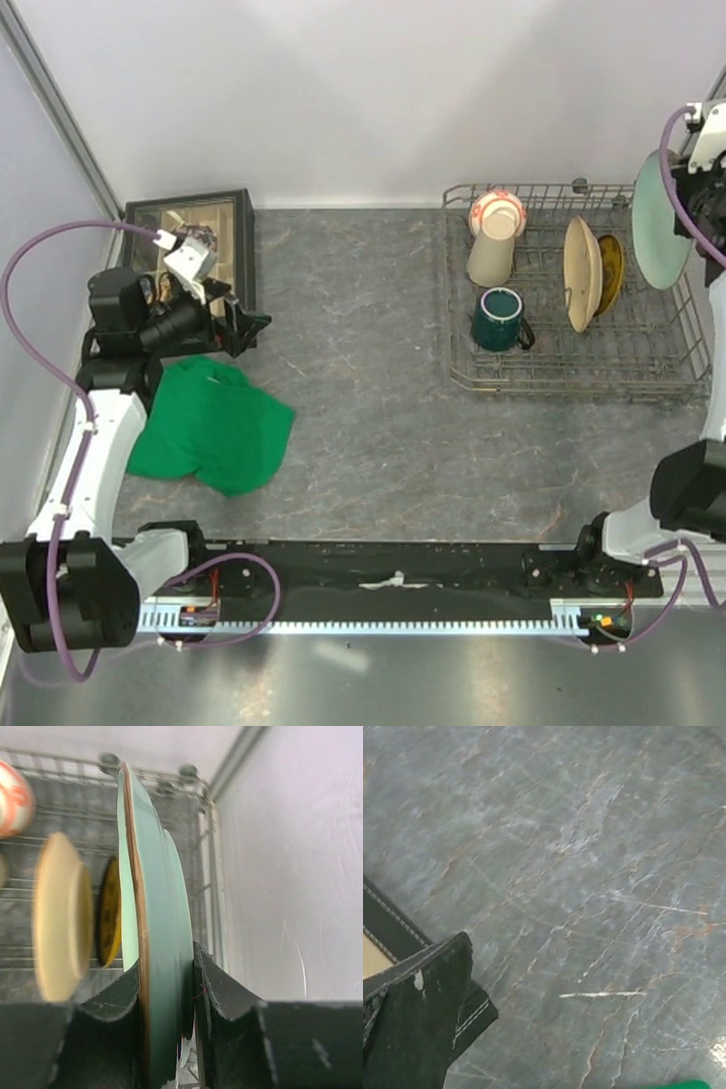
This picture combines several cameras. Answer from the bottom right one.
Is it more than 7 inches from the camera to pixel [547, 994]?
Yes
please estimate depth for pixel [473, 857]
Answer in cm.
I'd estimate 43.6 centimeters.
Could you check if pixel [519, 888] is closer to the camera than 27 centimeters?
No
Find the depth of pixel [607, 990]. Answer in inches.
I'd estimate 14.9 inches.
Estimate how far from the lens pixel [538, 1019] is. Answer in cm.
Estimated at 37.5 centimeters.
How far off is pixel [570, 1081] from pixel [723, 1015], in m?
0.128 meters or so.
